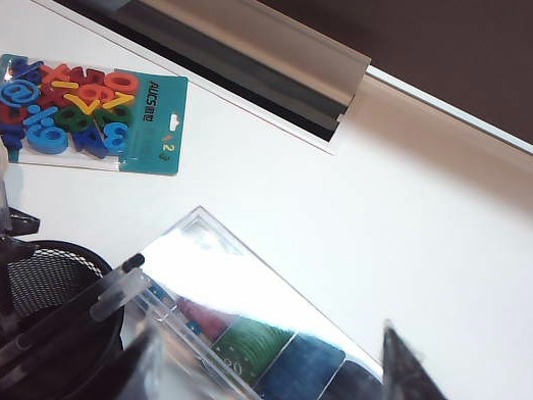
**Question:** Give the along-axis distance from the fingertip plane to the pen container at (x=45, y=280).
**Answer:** 13.6 centimetres.

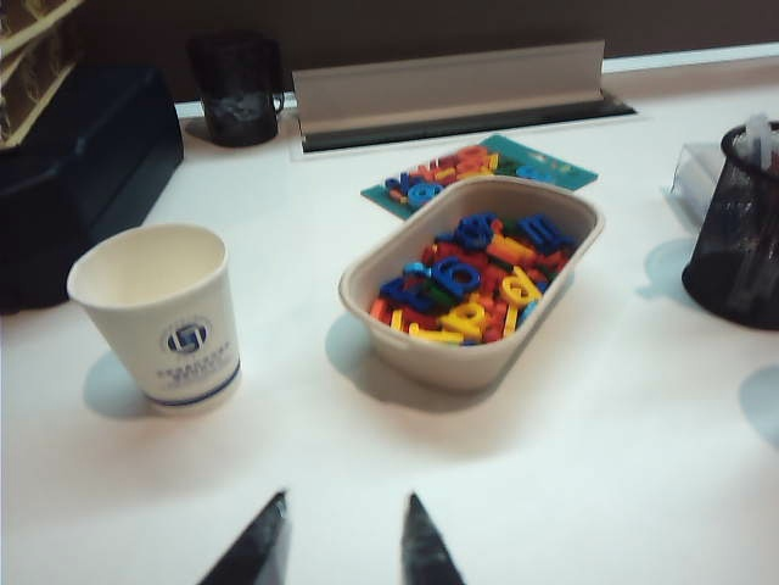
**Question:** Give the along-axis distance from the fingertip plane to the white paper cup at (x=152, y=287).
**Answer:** 20.6 centimetres.

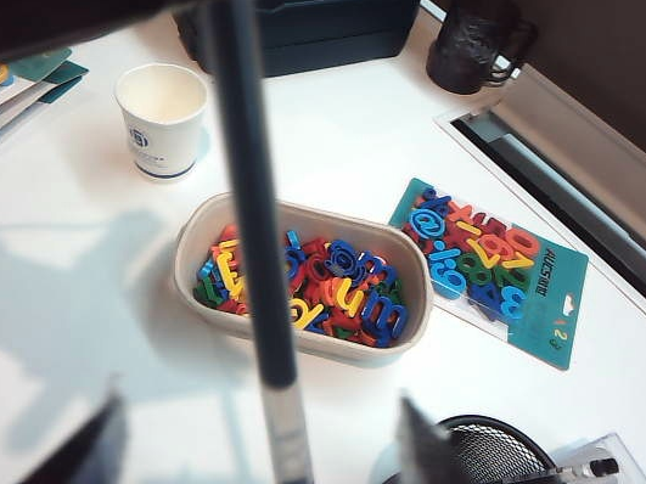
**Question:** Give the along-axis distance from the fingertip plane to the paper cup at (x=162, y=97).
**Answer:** 39.2 centimetres.

